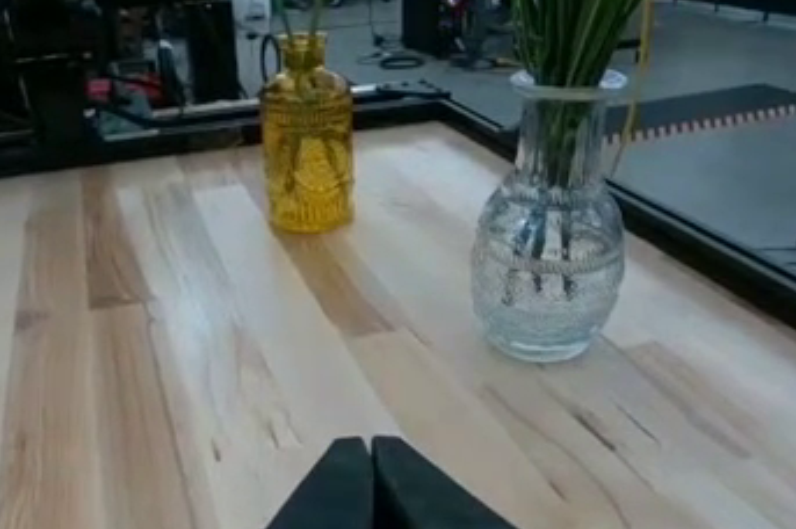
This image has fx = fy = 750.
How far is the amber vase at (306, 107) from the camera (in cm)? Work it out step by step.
Real size ≈ 13.2 cm
Edge pixels: (306, 35), (306, 230)
Apparent size = 230 - 35 = 195 px
Distance from the camera = focal length × real size / apparent size = 750 × 13.2 / 195 = 50.8 cm
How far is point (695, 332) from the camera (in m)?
0.395
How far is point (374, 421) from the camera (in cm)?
34.3
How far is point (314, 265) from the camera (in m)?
0.491
